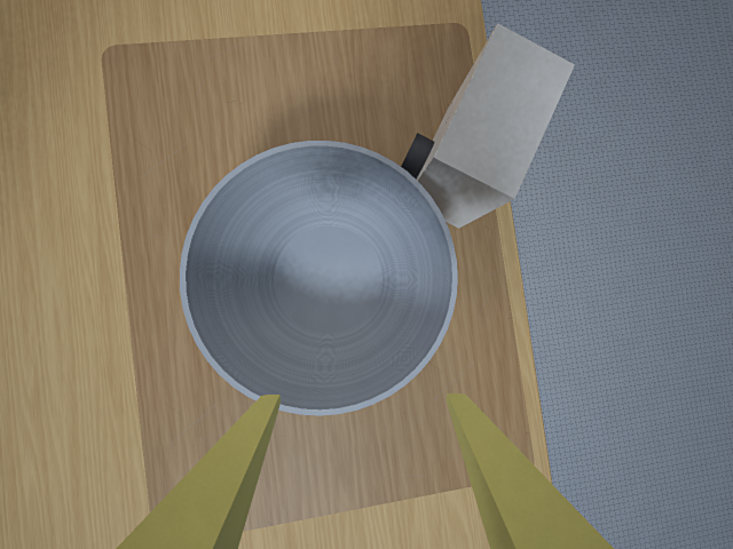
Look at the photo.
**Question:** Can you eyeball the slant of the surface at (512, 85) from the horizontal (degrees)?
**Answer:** 0

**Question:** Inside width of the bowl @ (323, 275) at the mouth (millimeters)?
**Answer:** 162

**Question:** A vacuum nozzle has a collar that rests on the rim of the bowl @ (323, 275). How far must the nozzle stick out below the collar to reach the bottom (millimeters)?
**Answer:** 77

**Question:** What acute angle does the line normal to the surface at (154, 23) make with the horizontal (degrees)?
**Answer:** 90

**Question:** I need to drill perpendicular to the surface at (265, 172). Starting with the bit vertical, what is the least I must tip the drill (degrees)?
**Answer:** 81

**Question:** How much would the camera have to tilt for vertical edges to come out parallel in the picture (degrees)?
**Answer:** 85

